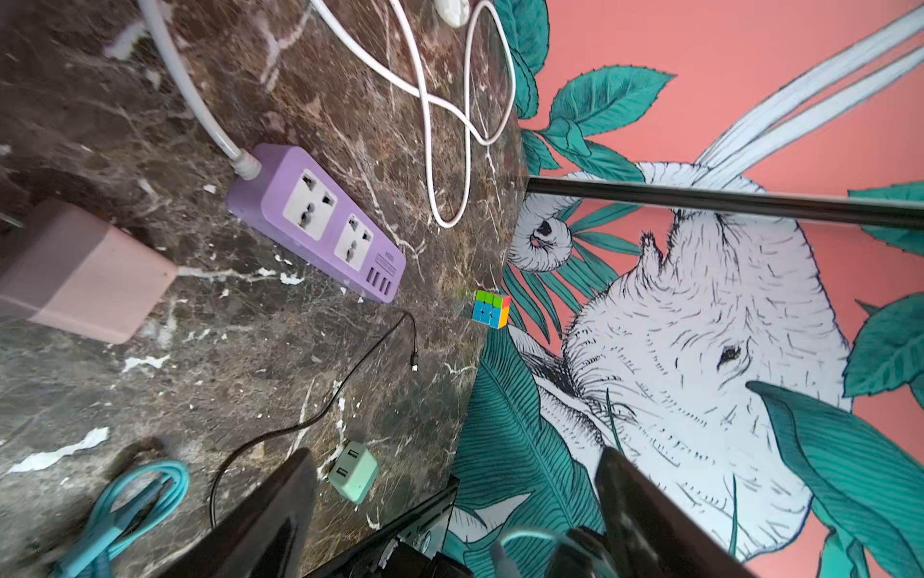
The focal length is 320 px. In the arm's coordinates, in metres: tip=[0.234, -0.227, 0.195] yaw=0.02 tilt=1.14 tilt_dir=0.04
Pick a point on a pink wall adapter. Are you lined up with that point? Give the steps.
Pink wall adapter: pixel (84, 282)
Where the gripper would land, going straight down: (126, 319)
Offset right in the image ≈ -0.013 m
Offset up in the image ≈ 0.030 m
Image right, in the arm's axes = (cos(yaw), sin(yaw)) = (cos(0.02), sin(0.02)) = (1.000, 0.020)
Image up, in the arm's axes = (-sin(yaw), cos(yaw)) = (-0.020, 1.000)
Move = offset right × image right + offset up × image up = -0.013 × (1.000, 0.020) + 0.030 × (-0.020, 1.000) = (-0.014, 0.030) m
New position = tip + move = (0.234, -0.227) + (-0.014, 0.030) = (0.220, -0.197) m
Length of the move = √((-0.014)² + 0.030²) = 0.033 m
Lined up (within 0.02 m)? 0.033 ≥ 0.02, so no
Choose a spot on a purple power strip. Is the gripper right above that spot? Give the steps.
Purple power strip: pixel (293, 203)
Where the gripper would land, going straight down: (126, 319)
Offset right in the image ≈ 0.085 m
Offset up in the image ≈ 0.039 m
Image right, in the arm's axes = (cos(yaw), sin(yaw)) = (cos(0.02), sin(0.02)) = (1.000, 0.020)
Image up, in the arm's axes = (-sin(yaw), cos(yaw)) = (-0.020, 1.000)
Move = offset right × image right + offset up × image up = 0.085 × (1.000, 0.020) + 0.039 × (-0.020, 1.000) = (0.084, 0.041) m
New position = tip + move = (0.234, -0.227) + (0.084, 0.041) = (0.318, -0.186) m
Length of the move = √(0.084² + 0.041²) = 0.093 m
Lined up (within 0.02 m)? 0.093 ≥ 0.02, so no
